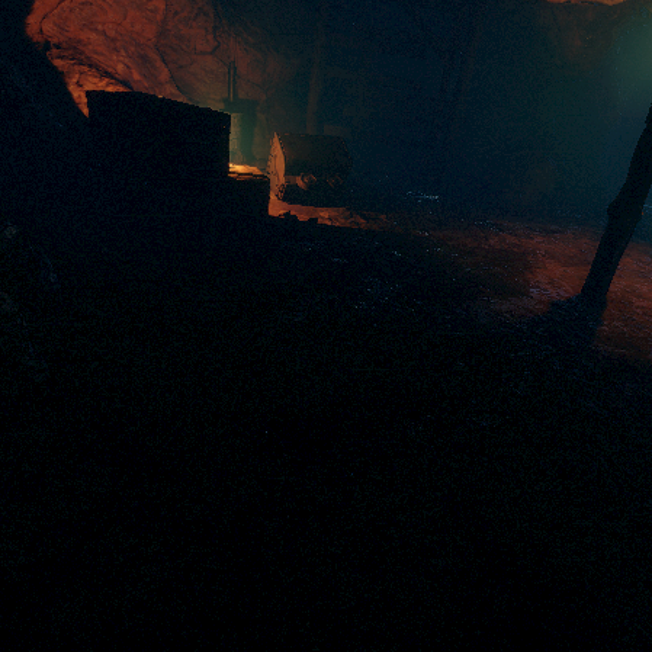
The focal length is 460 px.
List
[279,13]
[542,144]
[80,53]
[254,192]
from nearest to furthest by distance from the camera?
1. [254,192]
2. [80,53]
3. [279,13]
4. [542,144]

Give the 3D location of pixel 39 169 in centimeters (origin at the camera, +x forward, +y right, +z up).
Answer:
(749, -442, 249)

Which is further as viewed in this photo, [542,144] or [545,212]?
[542,144]

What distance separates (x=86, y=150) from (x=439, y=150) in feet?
28.1

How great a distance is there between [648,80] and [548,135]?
14.7ft

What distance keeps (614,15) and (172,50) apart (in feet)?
32.6

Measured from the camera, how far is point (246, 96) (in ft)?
37.7

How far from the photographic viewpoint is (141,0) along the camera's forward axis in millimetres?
8816

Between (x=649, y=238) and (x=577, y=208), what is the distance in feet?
7.20

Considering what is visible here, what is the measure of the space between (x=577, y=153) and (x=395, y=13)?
21.9ft

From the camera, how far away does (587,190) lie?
12939mm

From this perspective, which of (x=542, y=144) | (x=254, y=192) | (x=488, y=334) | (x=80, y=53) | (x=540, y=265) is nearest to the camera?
(x=488, y=334)

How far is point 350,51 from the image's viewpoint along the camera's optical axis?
11.7 metres

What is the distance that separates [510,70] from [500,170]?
261 cm

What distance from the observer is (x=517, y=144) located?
12.3 meters

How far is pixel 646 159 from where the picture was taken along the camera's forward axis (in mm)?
5730

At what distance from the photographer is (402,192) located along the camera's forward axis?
1118 centimetres

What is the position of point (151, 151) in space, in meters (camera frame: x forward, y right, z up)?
(6.82, -2.50, 2.57)

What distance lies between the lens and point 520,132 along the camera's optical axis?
12.2 m

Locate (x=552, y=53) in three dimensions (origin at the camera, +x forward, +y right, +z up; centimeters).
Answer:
(1036, 549, 664)

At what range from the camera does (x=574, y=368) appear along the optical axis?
4850 mm

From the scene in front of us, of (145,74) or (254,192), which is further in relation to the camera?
(145,74)

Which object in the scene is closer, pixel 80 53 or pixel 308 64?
pixel 80 53
